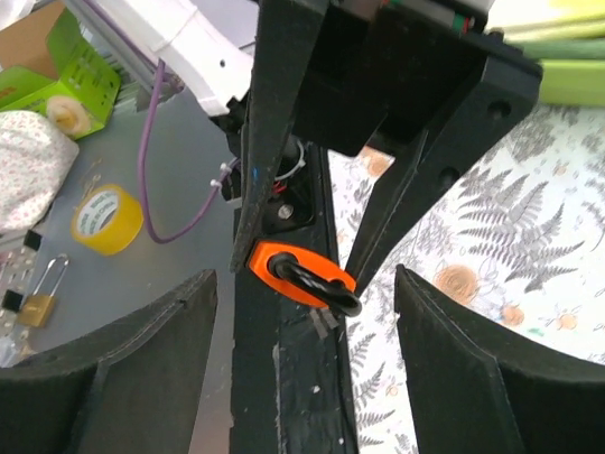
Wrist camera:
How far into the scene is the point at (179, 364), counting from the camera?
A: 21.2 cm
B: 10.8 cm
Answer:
B
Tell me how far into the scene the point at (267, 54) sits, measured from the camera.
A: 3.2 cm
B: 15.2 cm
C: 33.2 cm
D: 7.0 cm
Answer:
B
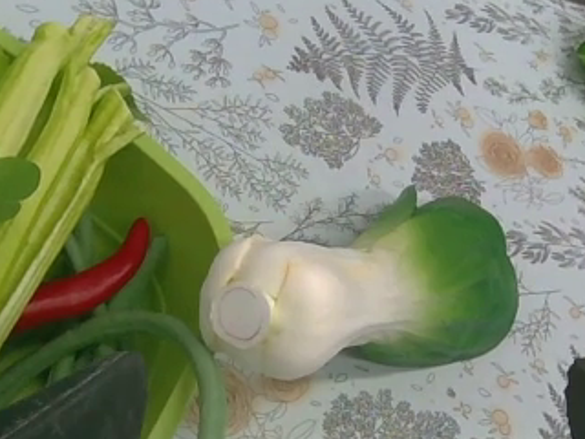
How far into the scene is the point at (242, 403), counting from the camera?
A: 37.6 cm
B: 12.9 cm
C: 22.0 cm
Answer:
A
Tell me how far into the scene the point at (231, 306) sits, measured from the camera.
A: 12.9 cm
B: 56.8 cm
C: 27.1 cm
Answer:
C
